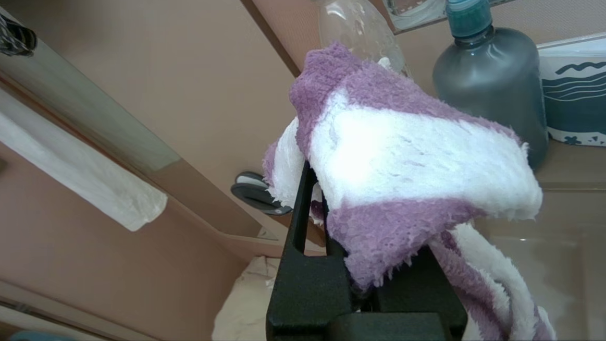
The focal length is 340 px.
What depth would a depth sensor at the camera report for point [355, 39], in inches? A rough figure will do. roughly 10 inches
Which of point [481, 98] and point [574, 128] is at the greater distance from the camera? point [574, 128]
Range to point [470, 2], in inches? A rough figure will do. roughly 8 inches
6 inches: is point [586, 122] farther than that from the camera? yes
